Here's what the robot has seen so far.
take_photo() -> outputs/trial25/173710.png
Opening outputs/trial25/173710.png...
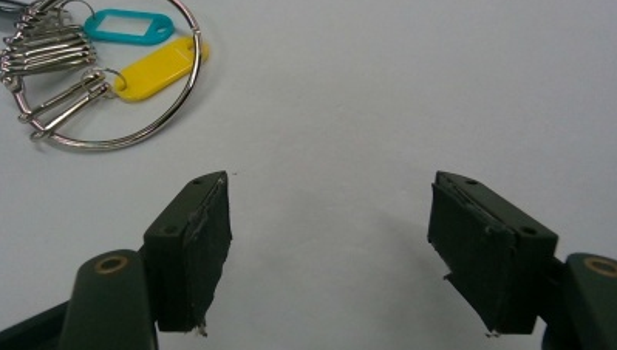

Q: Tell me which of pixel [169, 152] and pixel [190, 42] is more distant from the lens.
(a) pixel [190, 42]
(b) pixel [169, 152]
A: a
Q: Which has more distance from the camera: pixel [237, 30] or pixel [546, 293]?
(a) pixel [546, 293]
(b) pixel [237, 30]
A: b
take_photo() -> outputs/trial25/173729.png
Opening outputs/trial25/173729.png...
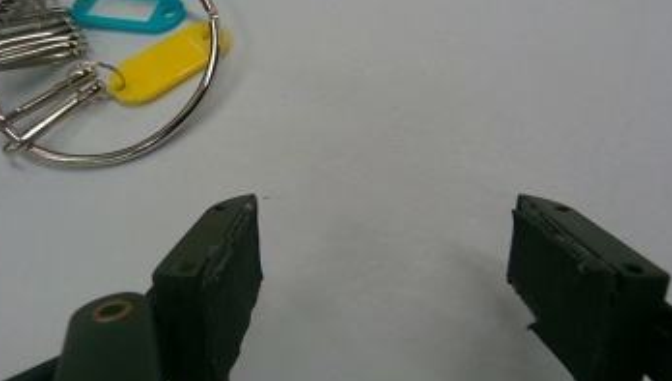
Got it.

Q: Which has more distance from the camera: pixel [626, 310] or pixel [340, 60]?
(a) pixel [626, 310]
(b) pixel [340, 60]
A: b
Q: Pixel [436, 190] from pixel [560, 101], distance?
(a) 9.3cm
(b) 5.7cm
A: b
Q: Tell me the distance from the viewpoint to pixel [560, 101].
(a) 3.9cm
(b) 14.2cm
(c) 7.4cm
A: b
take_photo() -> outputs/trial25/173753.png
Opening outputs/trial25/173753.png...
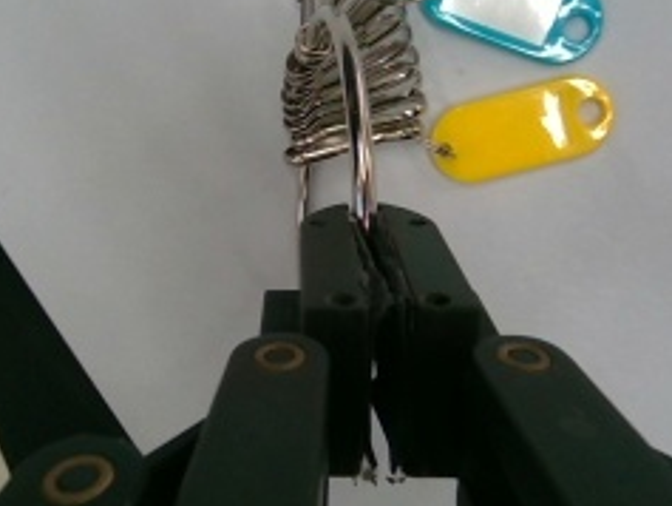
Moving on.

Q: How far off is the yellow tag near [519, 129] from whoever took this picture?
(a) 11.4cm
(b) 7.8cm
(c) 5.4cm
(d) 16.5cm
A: d
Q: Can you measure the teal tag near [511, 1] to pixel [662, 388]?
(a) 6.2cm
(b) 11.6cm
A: b
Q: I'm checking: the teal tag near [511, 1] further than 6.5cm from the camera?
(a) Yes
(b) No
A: a
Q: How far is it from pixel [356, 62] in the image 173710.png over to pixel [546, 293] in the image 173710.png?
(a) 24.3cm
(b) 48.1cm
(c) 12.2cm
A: c
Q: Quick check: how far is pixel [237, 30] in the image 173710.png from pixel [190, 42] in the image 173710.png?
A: 2.4cm
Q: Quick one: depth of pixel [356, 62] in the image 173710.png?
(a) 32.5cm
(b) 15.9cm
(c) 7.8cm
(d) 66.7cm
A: b
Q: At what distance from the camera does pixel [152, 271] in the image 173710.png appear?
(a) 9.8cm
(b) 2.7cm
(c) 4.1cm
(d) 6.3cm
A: d
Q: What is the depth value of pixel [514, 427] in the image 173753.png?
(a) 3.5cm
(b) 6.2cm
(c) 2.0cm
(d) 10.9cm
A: b
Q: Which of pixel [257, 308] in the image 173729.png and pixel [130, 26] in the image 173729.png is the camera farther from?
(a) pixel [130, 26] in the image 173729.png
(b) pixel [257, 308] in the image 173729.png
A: a
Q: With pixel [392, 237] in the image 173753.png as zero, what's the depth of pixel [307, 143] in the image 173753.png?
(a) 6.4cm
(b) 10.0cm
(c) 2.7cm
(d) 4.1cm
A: a
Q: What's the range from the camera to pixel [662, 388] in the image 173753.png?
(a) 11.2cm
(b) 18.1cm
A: b
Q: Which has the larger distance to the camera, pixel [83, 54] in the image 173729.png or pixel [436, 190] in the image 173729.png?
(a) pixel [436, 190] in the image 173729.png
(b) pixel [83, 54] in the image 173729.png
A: b
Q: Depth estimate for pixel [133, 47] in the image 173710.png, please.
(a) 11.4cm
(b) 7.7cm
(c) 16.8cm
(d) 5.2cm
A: c
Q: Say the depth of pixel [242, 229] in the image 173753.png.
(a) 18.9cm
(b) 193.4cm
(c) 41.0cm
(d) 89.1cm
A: a
